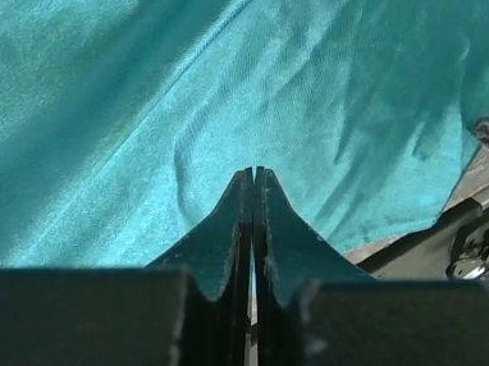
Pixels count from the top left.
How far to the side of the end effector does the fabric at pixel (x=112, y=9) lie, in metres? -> That's 0.044 m left.
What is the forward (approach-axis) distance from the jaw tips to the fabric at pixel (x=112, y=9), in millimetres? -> I'd say 43 mm.
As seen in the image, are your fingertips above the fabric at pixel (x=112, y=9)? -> No.
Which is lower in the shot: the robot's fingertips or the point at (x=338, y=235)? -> In the shot, the point at (x=338, y=235) appears lower than the robot's fingertips.
